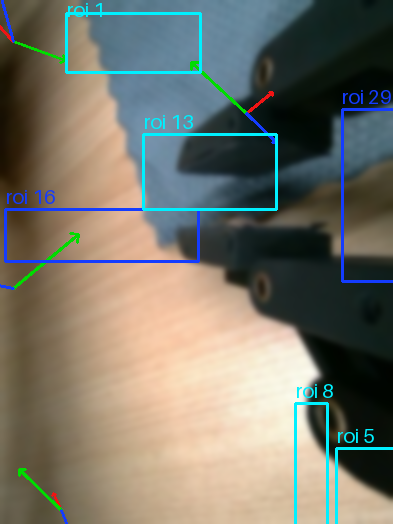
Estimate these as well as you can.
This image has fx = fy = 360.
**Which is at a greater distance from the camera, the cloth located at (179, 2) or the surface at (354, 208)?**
The cloth located at (179, 2).

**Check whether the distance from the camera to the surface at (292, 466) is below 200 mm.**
Yes.

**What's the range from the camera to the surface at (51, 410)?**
160 mm.

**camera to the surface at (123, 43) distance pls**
131 mm.

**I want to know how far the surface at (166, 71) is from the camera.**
122 mm.

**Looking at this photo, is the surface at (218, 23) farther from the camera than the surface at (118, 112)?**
No.

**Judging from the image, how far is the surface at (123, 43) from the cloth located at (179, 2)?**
27 mm.

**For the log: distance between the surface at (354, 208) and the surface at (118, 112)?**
94 mm.

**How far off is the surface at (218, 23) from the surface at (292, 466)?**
140 mm.

